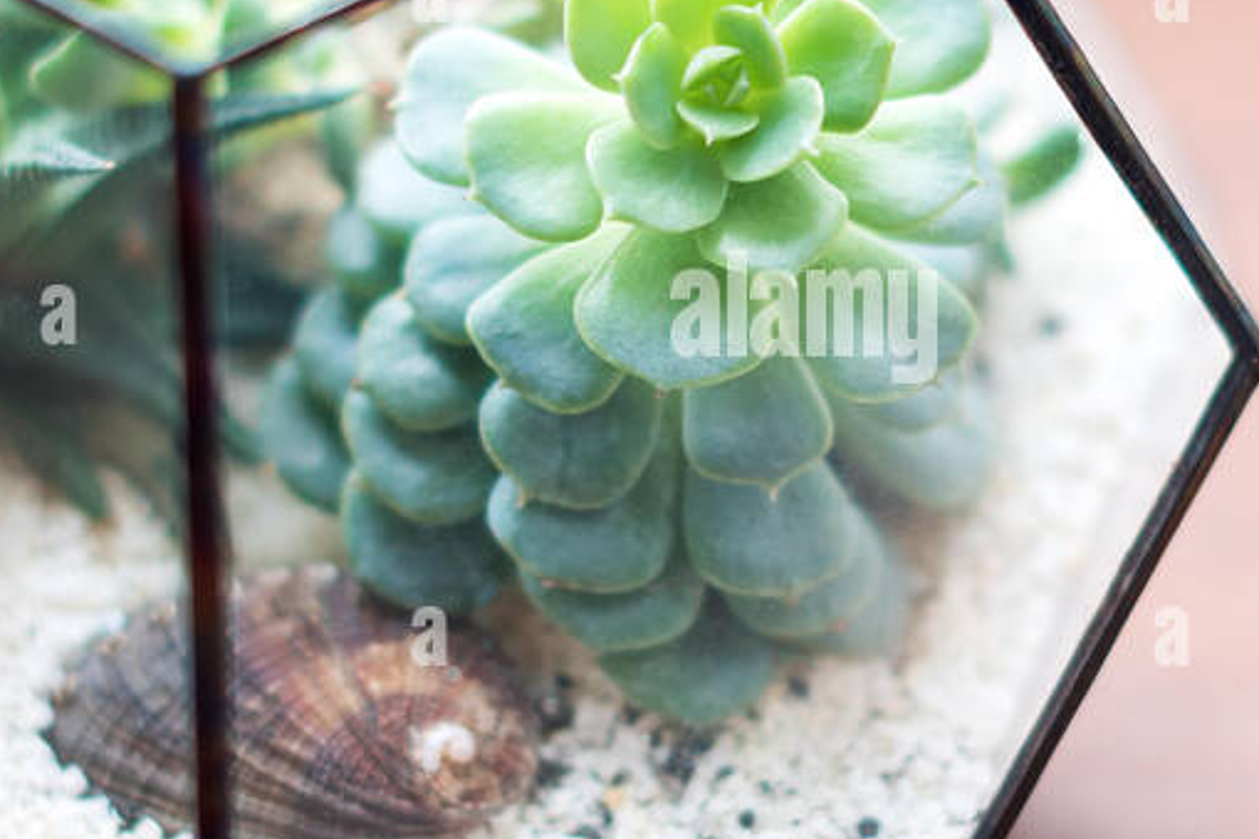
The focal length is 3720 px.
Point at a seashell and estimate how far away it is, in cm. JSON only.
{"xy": [303, 718], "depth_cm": 30.4}
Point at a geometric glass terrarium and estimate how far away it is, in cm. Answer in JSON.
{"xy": [275, 271], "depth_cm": 33.4}
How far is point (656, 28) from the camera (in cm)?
30.0
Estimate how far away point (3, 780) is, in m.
0.318
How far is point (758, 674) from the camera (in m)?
0.324
